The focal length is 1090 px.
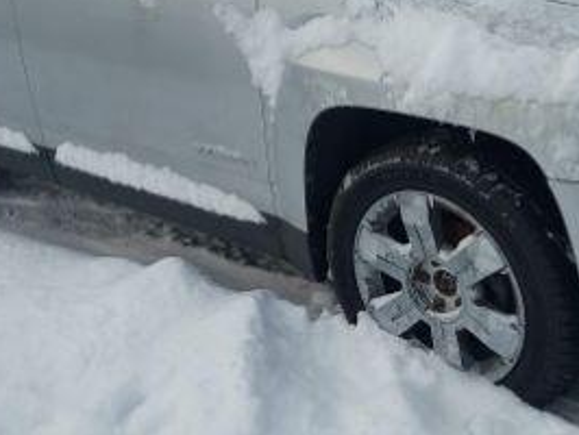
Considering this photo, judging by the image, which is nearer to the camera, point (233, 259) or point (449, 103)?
point (449, 103)

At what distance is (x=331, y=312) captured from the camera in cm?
348

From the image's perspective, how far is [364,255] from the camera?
3.01m

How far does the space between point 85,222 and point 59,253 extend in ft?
1.14

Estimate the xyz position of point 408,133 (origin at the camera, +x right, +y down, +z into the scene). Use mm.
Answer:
(313, -221, 2871)

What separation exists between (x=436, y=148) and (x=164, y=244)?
65.5 inches

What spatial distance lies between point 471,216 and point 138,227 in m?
1.93

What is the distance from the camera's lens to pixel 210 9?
3.06 meters

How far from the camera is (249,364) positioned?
2969mm

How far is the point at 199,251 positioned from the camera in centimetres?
404

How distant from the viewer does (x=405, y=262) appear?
2.93 m

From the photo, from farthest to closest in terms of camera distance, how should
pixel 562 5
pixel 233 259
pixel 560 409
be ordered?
1. pixel 233 259
2. pixel 560 409
3. pixel 562 5

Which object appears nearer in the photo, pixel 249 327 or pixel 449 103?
pixel 449 103

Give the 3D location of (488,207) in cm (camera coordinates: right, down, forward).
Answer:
(48, -2, 260)

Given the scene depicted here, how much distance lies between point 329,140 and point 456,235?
44 cm

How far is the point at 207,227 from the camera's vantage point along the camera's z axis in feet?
11.3

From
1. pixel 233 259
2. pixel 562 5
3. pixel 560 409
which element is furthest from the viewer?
pixel 233 259

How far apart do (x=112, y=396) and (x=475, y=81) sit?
1.31 meters

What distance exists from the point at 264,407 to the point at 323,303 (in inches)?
29.6

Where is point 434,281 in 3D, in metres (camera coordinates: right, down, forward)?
(0.39, 0.17, 2.91)

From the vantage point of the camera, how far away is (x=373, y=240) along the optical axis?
9.76 feet

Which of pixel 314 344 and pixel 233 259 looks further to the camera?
pixel 233 259

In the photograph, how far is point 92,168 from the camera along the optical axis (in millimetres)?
3715
